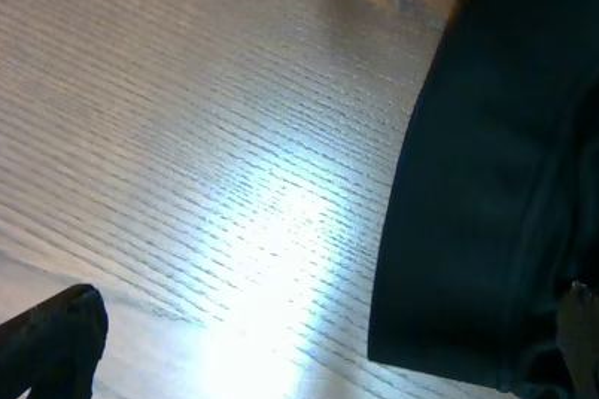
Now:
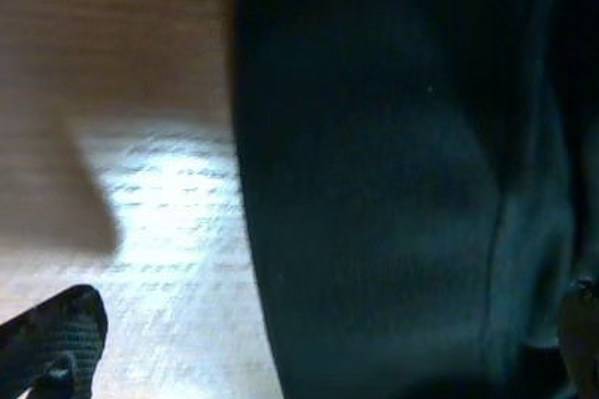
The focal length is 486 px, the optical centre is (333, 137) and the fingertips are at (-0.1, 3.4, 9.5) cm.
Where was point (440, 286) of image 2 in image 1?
[487, 240]
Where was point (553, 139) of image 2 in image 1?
[567, 163]
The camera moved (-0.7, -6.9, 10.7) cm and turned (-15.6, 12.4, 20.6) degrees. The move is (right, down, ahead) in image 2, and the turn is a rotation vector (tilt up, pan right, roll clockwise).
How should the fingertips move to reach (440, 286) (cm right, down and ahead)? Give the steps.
Match in image 1: (487, 240)
Lens distortion: small
With the camera's turn undone = (487, 240) rotated by (15.6, -12.4, -20.6) degrees = (380, 68)
Parallax in y = 68 - 286 = -218 px
Pixels from centre = 68 - 137 = -69 px
Depth = (focal length * move down - pixels from centre * move ahead) / parallax = (486 * (-6.9) - (-69) * 10.7) / (-218) = (-3353.4 - (-738.3)) / (-218) = -2615.1 / (-218) = 12.0 cm
Right of the camera = (x - centre x) * depth / focal length = (440 - 333) * 12.0 / 486 = 2.6 cm
Down from the camera = (y - centre y) * depth / focal length = (286 - 137) * 12.0 / 486 = 3.7 cm
From the fingertips = (right, down, depth) - fingertips = (2.6, 3.7, 12.0) - (-0.1, 3.4, 9.5) = (2.7, 0.3, 2.5) cm
Between the fingers? no
